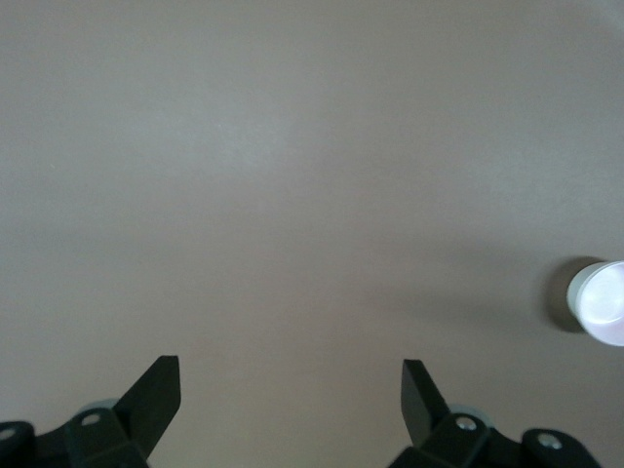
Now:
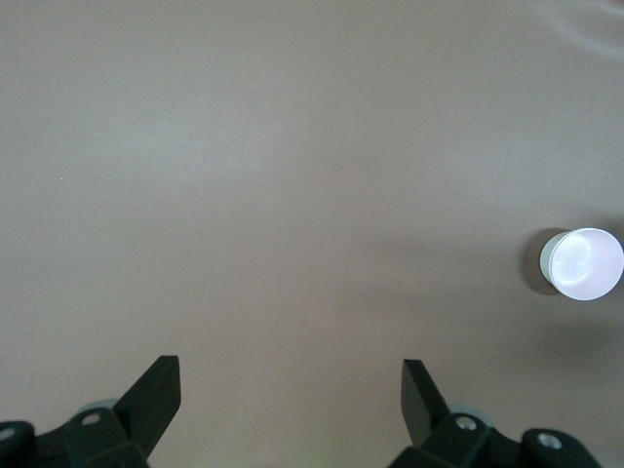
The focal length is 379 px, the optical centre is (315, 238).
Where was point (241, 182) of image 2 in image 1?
[233, 181]
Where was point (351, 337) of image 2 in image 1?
[342, 358]
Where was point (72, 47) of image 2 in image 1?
[68, 29]
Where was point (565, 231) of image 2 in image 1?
[601, 262]
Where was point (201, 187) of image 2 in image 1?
[191, 184]
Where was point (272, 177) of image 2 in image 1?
[267, 178]
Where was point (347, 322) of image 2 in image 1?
[339, 341]
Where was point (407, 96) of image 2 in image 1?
[423, 94]
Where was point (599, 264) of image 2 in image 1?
out of view
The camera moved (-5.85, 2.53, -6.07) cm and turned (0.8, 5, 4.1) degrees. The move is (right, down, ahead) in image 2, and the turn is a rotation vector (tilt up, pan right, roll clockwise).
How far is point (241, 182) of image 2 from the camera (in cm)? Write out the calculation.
Match in image 1: (233, 181)
Lens distortion: small
Corrected for the turn = (233, 181) rotated by (-0.8, -5, -4.1) degrees = (194, 192)
Parallax in x = 194 - 241 = -47 px
Pixels from centre = 194 - 315 = -121 px
Depth = (focal length * move right - pixels from centre * move ahead) / parallax = (379 * (-5.85) - (-121) * (-6.07)) / (-47) = (-2217.15 - 734.47) / (-47) = -2951.62 / (-47) = 62.8 cm
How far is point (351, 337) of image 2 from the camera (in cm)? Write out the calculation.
Match in image 1: (342, 358)
Lens distortion: small
Corrected for the turn = (342, 358) rotated by (-0.8, -5, -4.1) degrees = (318, 362)
Parallax in x = 318 - 351 = -33 px
Pixels from centre = 318 - 315 = 3 px
Depth = (focal length * move right - pixels from centre * move ahead) / parallax = (379 * (-5.85) - 3 * (-6.07)) / (-33) = (-2217.15 - (-18.21)) / (-33) = -2198.94 / (-33) = 66.6 cm
